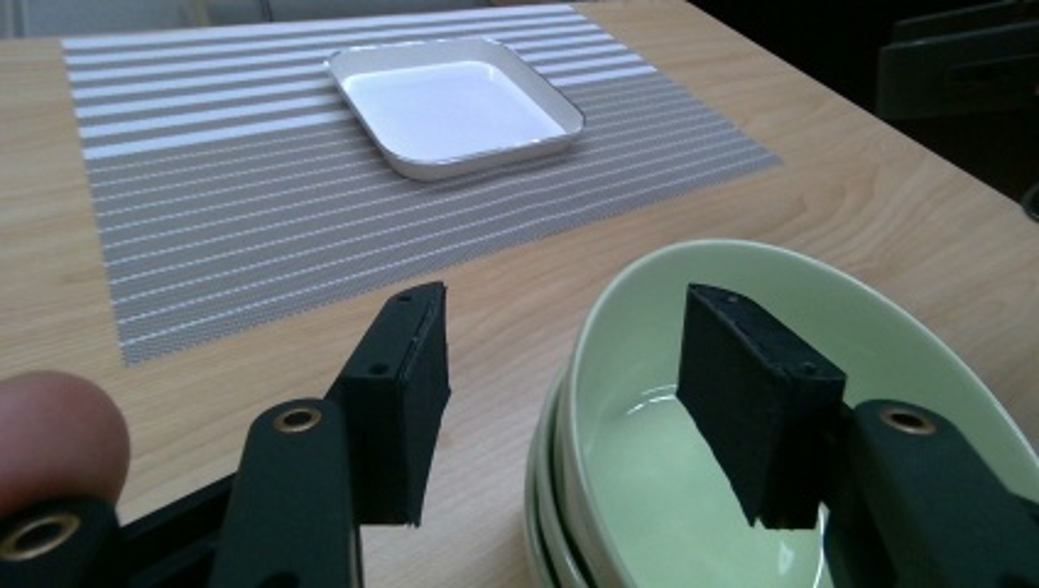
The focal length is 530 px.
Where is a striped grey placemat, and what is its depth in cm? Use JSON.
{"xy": [260, 219], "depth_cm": 28.7}
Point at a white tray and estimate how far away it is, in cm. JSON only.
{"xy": [459, 111], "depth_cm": 38.8}
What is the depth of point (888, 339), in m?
0.157
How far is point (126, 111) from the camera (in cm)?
32.8
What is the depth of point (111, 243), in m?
0.259
